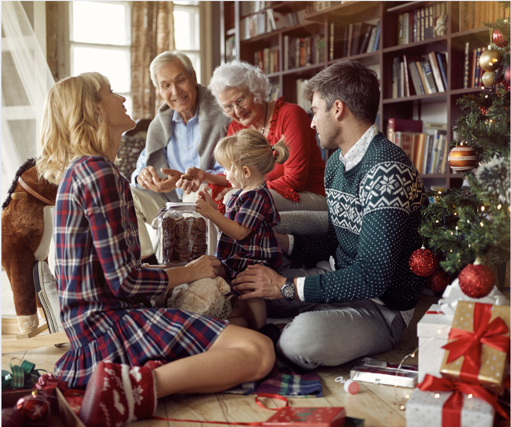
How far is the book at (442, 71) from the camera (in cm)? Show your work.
Edge pixels: (439, 53), (445, 90)
Physical size ≈ 23.0 cm
Apparent size = √((445 − 439)² + (90 − 53)²) = 37 px
Focal length ≈ 480 px
Depth = focal length × physical size ÷ apparent size = 480 × 23.0 ÷ 37 = 298.4 cm
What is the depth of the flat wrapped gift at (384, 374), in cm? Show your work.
Edge pixels: (351, 369), (417, 379)
Physical size ≈ 20.3 cm
Apparent size = √((417 − 351)² + (379 − 369)²) = 67 px
Depth = focal length × physical size ÷ apparent size = 480 × 20.3 ÷ 67 = 145.4 cm
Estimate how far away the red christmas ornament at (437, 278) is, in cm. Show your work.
Edge pixels: (446, 272), (430, 289)
Physical size ≈ 7.4 cm
Apparent size = √((446 − 430)² + (289 − 272)²) = 23 px
Depth = focal length × physical size ÷ apparent size = 480 × 7.4 ÷ 23 = 154.4 cm
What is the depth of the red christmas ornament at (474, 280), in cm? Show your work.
Edge pixels: (458, 280), (494, 280)
Physical size ≈ 8.8 cm
Apparent size = 494 − 458 = 36 px
Depth = focal length × physical size ÷ apparent size = 480 × 8.8 ÷ 36 = 117.3 cm
